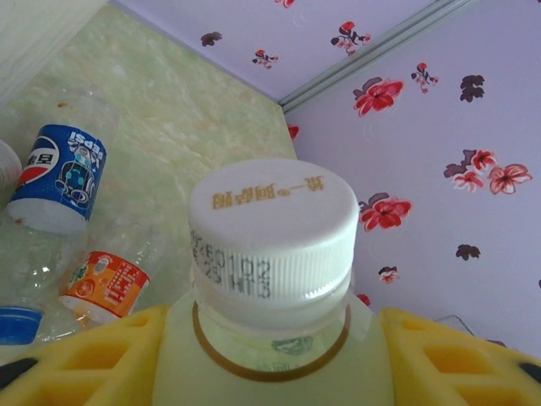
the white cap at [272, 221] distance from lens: 6.4 centimetres.
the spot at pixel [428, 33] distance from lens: 72.7 centimetres.
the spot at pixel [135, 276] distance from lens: 27.6 centimetres.
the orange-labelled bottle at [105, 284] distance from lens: 25.8 centimetres.
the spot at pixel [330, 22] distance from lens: 67.4 centimetres.
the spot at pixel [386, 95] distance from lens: 77.0 centimetres.
